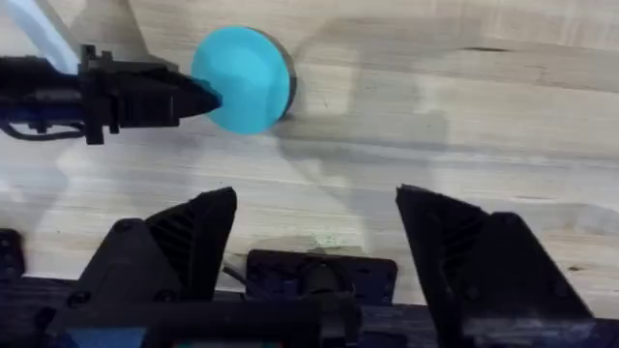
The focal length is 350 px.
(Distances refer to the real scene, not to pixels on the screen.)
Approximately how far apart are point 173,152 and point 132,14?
15.6 centimetres

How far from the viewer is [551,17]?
0.384m

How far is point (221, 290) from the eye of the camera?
1.597 feet

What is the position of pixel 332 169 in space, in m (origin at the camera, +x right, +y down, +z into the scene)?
(0.022, 0.001, 0.435)

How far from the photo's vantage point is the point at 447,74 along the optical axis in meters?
0.402

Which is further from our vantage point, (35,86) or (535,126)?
(535,126)

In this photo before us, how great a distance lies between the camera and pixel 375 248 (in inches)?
18.48

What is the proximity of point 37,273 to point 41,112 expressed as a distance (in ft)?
0.983

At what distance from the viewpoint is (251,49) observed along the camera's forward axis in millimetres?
382

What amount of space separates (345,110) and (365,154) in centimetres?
5.8

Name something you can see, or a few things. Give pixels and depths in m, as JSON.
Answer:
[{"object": "plate", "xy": [246, 78], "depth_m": 0.392}]

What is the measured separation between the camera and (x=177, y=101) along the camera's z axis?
33.3 centimetres

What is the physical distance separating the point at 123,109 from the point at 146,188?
156 millimetres

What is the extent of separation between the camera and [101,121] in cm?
29.9

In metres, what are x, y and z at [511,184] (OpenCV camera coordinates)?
(0.247, 0.019, 0.443)

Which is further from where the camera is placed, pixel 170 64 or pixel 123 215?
pixel 123 215

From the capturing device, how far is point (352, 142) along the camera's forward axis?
42.5cm

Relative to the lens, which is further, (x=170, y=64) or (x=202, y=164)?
(x=202, y=164)
